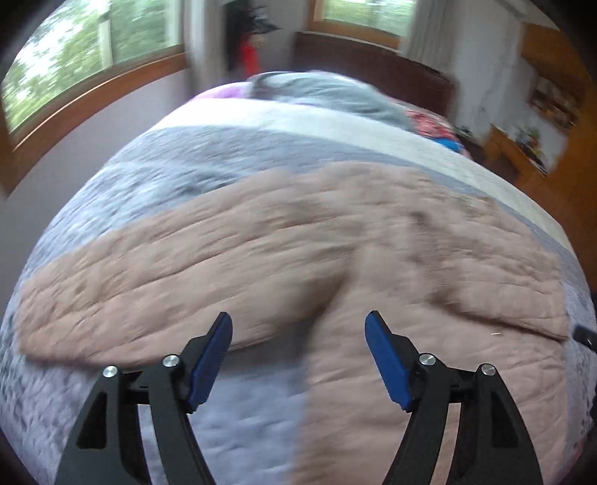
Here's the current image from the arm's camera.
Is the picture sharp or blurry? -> somewhat blurry
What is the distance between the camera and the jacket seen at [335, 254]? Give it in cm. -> about 20.9 centimeters
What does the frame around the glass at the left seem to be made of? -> wood
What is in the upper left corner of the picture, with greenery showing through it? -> a window
